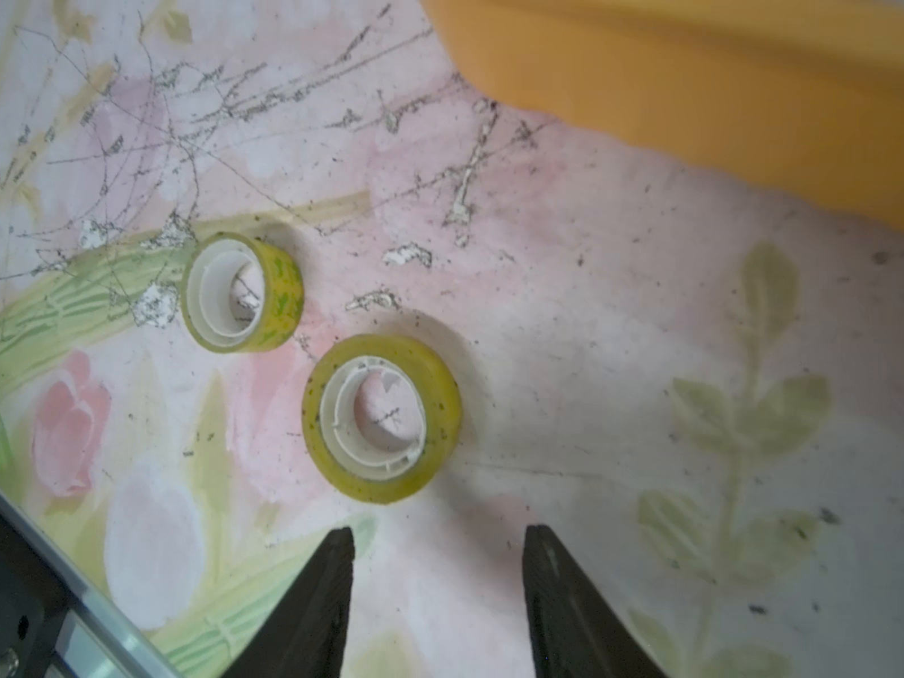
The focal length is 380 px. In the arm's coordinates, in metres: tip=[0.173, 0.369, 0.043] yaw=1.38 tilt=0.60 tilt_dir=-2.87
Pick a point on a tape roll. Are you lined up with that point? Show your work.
Tape roll: pixel (373, 474)
Going straight down, the gripper lands at: (462, 506)
Offset right in the image ≈ -0.024 m
Offset up in the image ≈ 0.012 m
Image right, in the arm's axes = (cos(yaw), sin(yaw)) = (cos(1.38), sin(1.38)) = (0.190, 0.982)
Image up, in the arm's axes = (-sin(yaw), cos(yaw)) = (-0.982, 0.190)
Move = offset right * image right + offset up * image up = -0.024 * (0.190, 0.982) + 0.012 * (-0.982, 0.190) = (-0.016, -0.021) m
Goal = tip + move = (0.173, 0.369) + (-0.016, -0.021) = (0.157, 0.348) m
Distance to move = sqrt((-0.016)^2 + (-0.021)^2) = 0.026 m
Lined up (within 0.02 m)? 0.026 >= 0.02, so no
